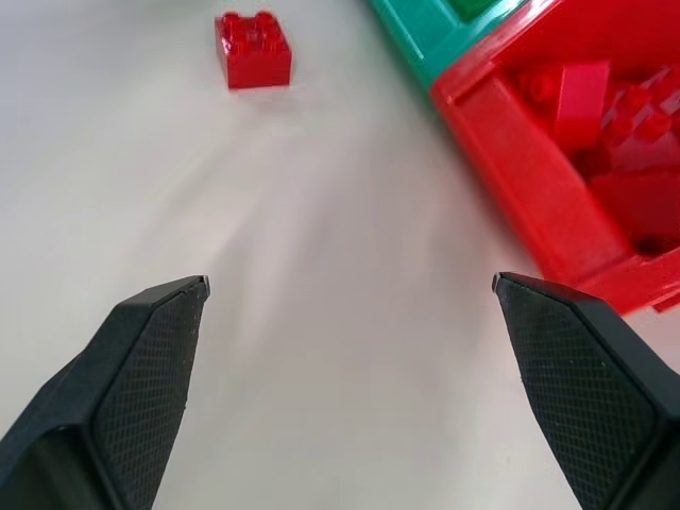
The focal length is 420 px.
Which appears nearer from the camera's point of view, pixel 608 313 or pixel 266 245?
pixel 608 313

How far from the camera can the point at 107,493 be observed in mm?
60

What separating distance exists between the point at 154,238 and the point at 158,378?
0.102 m

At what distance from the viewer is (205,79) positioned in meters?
0.209

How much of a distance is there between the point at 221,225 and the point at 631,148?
0.168 meters

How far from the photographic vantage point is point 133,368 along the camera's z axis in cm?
6.5

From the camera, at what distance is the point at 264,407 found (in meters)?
0.129

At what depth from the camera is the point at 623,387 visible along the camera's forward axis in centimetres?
6.1

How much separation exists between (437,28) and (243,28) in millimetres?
88

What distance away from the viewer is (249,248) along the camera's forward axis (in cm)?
16.6

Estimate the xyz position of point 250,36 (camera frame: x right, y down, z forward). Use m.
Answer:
(-0.039, -0.100, 0.192)

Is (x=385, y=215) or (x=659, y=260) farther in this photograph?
(x=385, y=215)

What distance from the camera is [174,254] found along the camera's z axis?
0.526 feet

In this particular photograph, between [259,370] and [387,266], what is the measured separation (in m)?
0.065

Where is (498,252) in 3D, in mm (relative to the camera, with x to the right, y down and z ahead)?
(69, -1, 177)

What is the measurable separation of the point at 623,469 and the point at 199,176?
6.64 inches

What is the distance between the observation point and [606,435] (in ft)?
0.210

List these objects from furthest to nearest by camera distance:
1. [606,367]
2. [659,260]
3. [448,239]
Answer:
[448,239] > [659,260] > [606,367]

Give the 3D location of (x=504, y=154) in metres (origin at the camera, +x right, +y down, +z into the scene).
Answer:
(0.067, -0.039, 0.166)

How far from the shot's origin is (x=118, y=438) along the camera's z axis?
6.1 centimetres

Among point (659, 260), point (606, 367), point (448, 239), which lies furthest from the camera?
point (448, 239)

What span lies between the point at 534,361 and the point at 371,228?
0.102m
